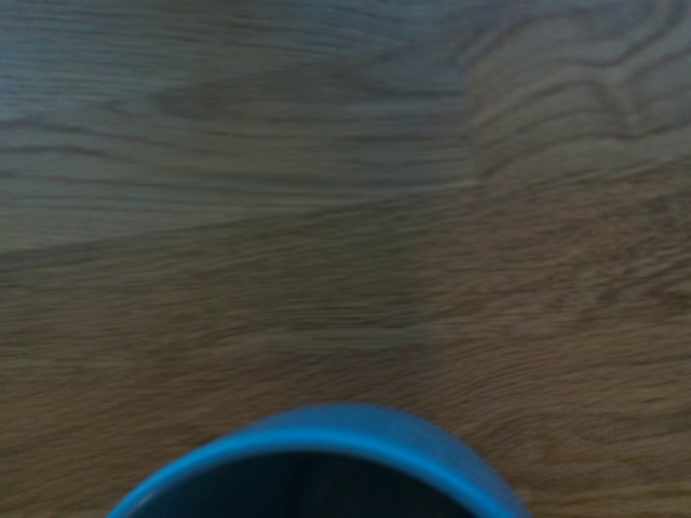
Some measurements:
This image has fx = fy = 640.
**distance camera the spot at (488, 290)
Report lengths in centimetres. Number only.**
21.6

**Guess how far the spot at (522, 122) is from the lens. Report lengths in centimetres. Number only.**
21.2

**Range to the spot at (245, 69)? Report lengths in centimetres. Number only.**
22.8

